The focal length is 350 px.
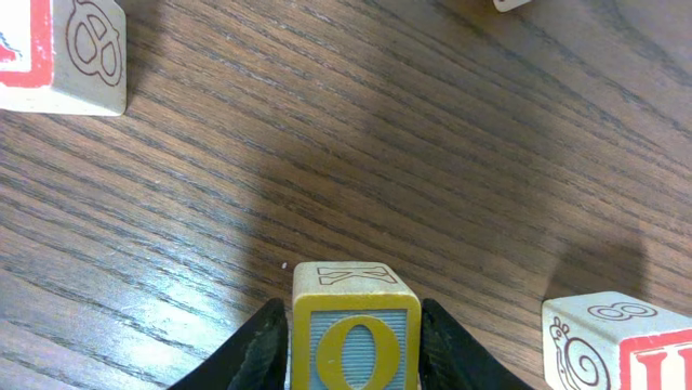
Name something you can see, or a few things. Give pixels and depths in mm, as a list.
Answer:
- red-edged cube (60, 54): 71 mm
- held cube (621, 347): 91 mm

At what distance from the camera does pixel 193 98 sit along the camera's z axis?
101 millimetres

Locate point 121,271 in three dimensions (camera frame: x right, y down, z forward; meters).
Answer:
(-0.066, 0.022, 0.101)

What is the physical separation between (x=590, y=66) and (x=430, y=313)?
0.336 feet

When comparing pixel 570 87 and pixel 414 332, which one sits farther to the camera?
pixel 570 87

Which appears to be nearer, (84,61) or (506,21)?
(84,61)

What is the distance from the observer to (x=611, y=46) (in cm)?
11.9

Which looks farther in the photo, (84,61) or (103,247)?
(103,247)

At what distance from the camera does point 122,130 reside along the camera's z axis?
99mm

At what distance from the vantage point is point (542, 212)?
119 mm

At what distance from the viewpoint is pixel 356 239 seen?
11.0cm

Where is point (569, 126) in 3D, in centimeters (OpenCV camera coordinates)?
(7.5, -2.4, 11.9)

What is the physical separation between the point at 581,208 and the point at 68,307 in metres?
0.164

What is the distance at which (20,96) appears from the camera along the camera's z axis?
74mm

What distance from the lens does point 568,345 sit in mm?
109

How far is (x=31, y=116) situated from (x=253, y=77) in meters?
0.061

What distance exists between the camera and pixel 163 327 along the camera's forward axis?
4.06 inches
